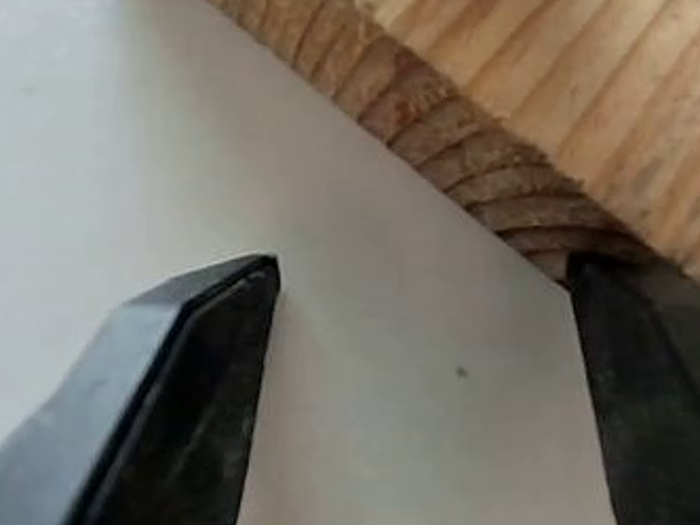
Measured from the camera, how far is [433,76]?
0.286 feet

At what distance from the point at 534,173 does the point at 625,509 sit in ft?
0.148

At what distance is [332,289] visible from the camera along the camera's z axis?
103 mm

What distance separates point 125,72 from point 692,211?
0.299ft

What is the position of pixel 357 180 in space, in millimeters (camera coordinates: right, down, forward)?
(1, -14, 108)

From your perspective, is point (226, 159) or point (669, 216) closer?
point (669, 216)

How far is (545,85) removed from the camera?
8.6 cm

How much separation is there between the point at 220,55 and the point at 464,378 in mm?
68

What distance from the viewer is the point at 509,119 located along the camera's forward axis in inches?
3.33

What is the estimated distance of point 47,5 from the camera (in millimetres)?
112

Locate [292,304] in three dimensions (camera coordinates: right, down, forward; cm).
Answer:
(-0.9, 0.6, 10.2)

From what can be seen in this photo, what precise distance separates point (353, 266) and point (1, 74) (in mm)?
62

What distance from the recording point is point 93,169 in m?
0.105

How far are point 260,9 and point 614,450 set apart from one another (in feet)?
0.279

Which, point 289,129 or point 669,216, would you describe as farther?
point 289,129

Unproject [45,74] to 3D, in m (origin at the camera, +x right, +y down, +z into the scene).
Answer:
(-0.047, -0.030, 0.108)

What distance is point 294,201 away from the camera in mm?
107

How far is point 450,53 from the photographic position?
86 mm

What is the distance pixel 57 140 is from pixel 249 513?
63 millimetres

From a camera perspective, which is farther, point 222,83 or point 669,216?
point 222,83

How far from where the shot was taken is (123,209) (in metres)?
0.104
